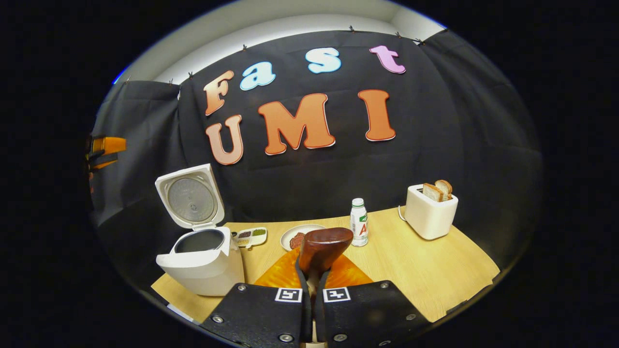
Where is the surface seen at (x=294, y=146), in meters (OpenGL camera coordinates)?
(-0.082, 0.178, -0.780)

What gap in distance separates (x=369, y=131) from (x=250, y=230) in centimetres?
83.1

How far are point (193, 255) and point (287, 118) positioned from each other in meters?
0.773

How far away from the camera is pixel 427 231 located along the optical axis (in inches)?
14.38

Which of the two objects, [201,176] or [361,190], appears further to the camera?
[361,190]

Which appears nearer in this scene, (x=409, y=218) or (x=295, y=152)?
(x=409, y=218)

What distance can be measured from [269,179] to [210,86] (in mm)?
879

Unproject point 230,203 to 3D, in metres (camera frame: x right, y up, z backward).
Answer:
(-0.549, -0.210, -0.954)

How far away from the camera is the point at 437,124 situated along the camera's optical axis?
2.010 feet

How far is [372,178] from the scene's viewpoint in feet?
2.499

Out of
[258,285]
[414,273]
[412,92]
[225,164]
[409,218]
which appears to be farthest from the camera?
[225,164]

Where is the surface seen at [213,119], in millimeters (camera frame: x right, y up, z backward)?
(-623, 421, -793)

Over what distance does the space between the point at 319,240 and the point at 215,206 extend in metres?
0.520

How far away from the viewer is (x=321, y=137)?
2.466 ft

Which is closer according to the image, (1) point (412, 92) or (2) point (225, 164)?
(1) point (412, 92)

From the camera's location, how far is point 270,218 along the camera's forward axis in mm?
918

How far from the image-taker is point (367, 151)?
0.731m

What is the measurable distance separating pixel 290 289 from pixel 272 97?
88.3 cm

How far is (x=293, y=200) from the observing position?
860 mm

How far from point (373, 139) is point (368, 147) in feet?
0.178

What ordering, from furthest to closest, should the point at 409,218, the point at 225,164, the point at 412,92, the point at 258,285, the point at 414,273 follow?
the point at 225,164
the point at 412,92
the point at 409,218
the point at 414,273
the point at 258,285

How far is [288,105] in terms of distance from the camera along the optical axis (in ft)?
2.387

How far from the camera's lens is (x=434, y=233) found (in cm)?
35.1
